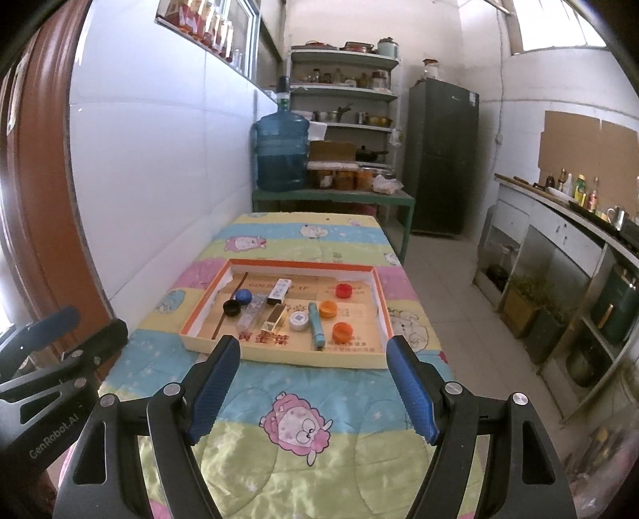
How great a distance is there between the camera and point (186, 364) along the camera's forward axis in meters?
0.29

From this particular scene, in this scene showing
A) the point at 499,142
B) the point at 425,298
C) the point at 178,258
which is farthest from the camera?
the point at 499,142

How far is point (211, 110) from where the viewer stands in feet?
1.82

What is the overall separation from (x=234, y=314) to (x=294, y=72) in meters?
2.47

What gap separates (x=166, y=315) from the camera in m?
0.37

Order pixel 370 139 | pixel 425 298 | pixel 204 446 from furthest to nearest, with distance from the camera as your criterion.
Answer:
pixel 370 139 > pixel 425 298 > pixel 204 446

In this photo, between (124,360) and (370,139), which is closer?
(124,360)

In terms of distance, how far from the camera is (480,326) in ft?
3.59

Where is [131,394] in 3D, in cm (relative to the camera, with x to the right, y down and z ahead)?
(-24.6, 16.2, 23.2)

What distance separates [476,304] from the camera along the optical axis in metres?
1.26

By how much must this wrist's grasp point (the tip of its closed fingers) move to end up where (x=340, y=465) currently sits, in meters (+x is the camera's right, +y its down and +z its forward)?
(0.025, 0.160, 0.065)

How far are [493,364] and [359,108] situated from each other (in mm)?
2354

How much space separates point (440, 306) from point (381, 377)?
1145 millimetres

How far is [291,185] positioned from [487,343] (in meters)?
1.26

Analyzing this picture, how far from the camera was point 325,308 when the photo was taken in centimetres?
40.1

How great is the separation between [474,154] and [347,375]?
7.646 ft

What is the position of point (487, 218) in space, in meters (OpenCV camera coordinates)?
(1.247, -0.400, 1.432)

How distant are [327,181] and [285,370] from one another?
1048mm

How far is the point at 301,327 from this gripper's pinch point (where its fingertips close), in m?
0.24

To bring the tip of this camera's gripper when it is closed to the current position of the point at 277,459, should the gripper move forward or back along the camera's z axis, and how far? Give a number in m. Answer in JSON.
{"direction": "forward", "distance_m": 0.069}

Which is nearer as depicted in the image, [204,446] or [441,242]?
[204,446]

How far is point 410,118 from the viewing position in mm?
1829

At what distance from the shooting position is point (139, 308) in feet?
1.16

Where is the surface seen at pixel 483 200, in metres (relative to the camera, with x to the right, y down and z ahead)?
(1.577, -0.686, 1.854)

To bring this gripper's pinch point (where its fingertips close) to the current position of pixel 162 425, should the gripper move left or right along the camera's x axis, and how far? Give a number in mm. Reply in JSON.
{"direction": "left", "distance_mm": 47}

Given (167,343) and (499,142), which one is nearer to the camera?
(167,343)

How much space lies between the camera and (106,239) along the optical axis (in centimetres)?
26.7
